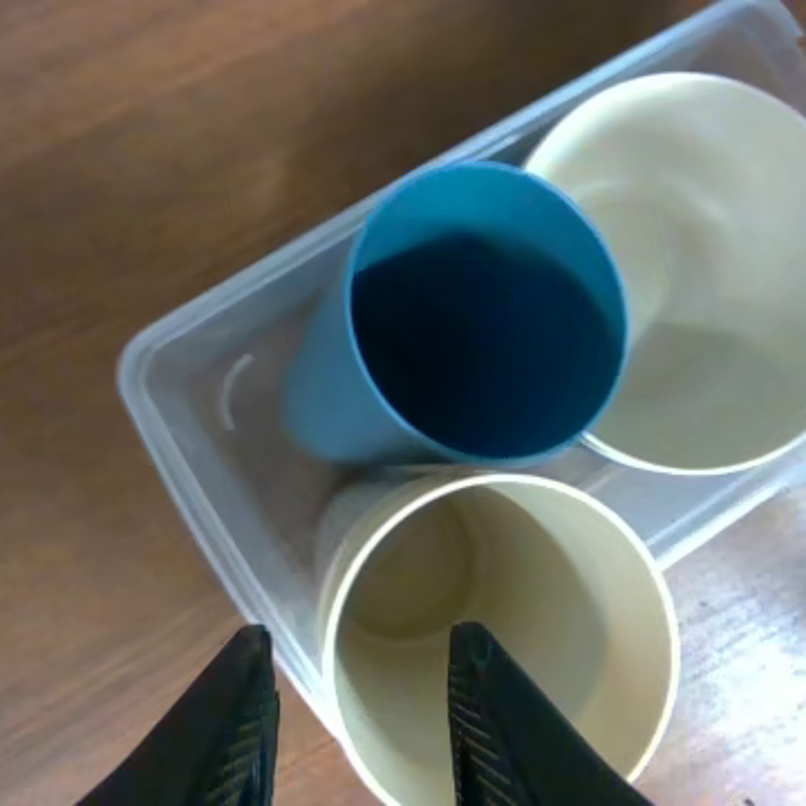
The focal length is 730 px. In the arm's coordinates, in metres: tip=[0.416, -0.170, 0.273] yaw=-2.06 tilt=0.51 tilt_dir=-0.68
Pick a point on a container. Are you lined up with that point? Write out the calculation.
Container: pixel (742, 41)
Where the gripper would land: (307, 496)
Error right in the picture ~ 0.182 m
Error up in the picture ~ 0.203 m
Picture right, in the arm's axes = (cos(yaw), sin(yaw)) = (cos(-2.06), sin(-2.06)) = (-0.470, -0.883)
Picture up, in the arm's axes = (-sin(yaw), cos(yaw)) = (0.883, -0.470)
Move = error right * picture right + error up * picture up = 0.182 * (-0.470, -0.883) + 0.203 * (0.883, -0.470) = (0.094, -0.256) m
New position = tip + move = (0.416, -0.170) + (0.094, -0.256) = (0.510, -0.426) m
Length of the move = sqrt(0.094**2 + (-0.256)**2) = 0.273 m
Lined up (within 0.02 m)? 0.273 >= 0.02, so no
